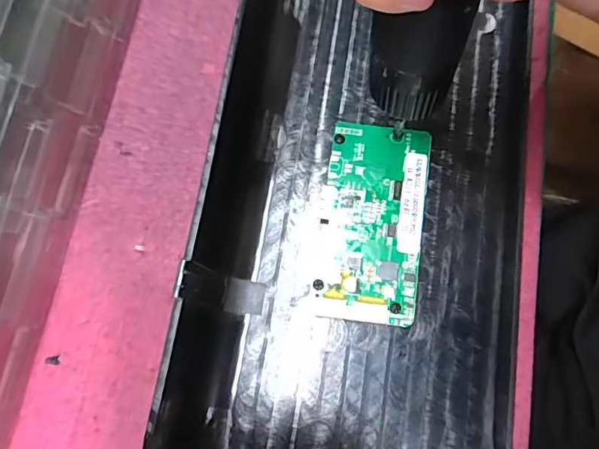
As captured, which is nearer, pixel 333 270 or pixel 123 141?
pixel 333 270

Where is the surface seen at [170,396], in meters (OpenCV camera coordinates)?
(-0.054, 0.075, 0.235)

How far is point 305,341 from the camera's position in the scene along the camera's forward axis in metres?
0.234

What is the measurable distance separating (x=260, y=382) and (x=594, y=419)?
266 mm

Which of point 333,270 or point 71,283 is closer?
point 333,270

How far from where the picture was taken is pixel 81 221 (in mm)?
268

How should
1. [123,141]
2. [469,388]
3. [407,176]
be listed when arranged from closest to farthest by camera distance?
[469,388] → [407,176] → [123,141]

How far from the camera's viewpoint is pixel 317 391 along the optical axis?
22.9 cm

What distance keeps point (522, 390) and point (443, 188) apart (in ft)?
0.331

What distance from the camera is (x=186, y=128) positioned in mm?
276

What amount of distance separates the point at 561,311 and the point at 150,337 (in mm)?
321

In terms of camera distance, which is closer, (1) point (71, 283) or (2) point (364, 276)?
(2) point (364, 276)

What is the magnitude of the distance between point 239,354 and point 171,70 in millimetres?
154

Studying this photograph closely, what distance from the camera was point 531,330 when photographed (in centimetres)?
22.7

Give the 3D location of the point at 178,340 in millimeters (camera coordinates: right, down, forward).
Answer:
(-52, 52, 242)

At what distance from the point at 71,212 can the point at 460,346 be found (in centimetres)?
19.9

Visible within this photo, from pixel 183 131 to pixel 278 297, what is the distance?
0.332 feet

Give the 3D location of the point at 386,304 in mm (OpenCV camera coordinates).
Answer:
(40, 36, 228)

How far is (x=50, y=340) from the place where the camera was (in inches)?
10.03

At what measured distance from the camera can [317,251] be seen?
0.791 ft

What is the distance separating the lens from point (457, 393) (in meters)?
0.221

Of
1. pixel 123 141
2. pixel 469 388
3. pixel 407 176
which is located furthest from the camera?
pixel 123 141

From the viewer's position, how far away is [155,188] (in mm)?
268
